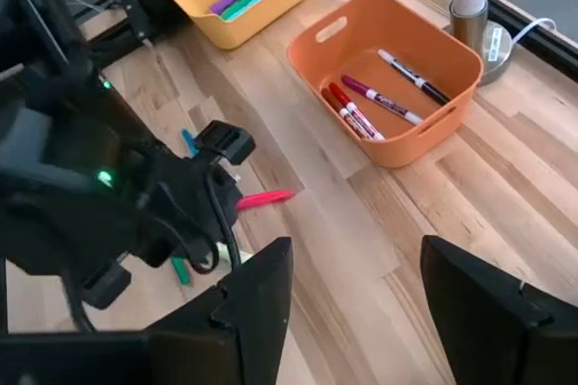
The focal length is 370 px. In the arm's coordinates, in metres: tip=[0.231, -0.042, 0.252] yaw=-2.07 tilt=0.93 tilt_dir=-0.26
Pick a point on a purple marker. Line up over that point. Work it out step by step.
Purple marker: pixel (356, 85)
Where the gripper would land: (427, 353)
Error right in the picture ≈ -0.047 m
Error up in the picture ≈ 0.315 m
Picture right, in the arm's axes = (cos(yaw), sin(yaw)) = (cos(-2.07), sin(-2.07)) = (-0.479, -0.878)
Picture up, in the arm's axes = (-sin(yaw), cos(yaw)) = (0.878, -0.479)
Move = error right · picture right + error up · picture up = -0.047 · (-0.479, -0.878) + 0.315 · (0.878, -0.479) = (0.299, -0.110) m
Target = tip + move = (0.231, -0.042) + (0.299, -0.110) = (0.530, -0.152) m
Length of the move = √(0.299² + (-0.110)²) = 0.319 m
Already lined up (within 0.02 m)? 0.319 ≥ 0.02, so no
